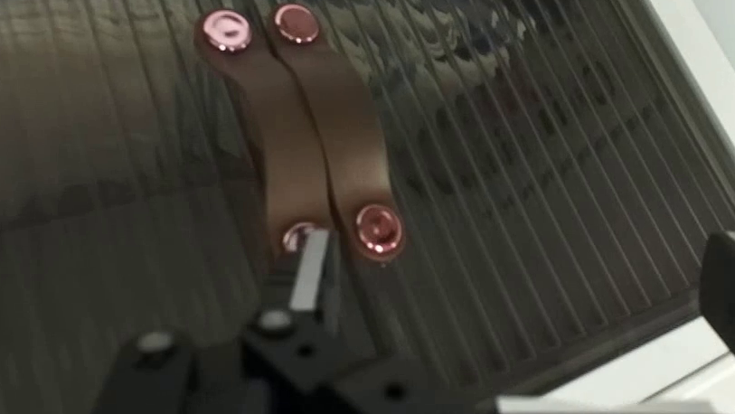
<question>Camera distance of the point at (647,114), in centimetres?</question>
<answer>29.0 cm</answer>
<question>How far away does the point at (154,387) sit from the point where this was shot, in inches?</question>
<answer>3.9 in</answer>
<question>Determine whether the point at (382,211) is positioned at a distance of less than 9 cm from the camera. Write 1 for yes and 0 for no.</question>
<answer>0</answer>
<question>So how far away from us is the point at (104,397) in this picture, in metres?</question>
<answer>0.099 m</answer>
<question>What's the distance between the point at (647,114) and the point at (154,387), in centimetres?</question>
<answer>25.5 cm</answer>
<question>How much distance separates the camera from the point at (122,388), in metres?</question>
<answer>0.100 m</answer>
